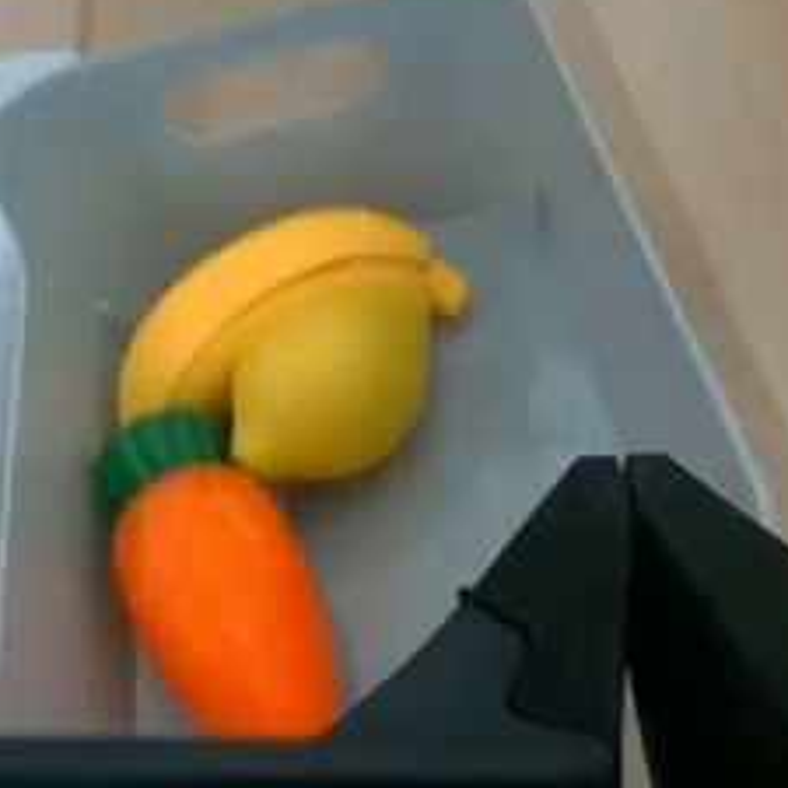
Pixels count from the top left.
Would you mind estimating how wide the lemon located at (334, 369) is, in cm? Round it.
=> ~4 cm
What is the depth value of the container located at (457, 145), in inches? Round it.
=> ~13 in
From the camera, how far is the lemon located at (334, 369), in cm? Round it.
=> ~26 cm
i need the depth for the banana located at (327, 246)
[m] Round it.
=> ~0.29 m
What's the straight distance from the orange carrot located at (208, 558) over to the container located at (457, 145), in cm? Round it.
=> ~15 cm
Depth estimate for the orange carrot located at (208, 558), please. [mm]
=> ~229 mm
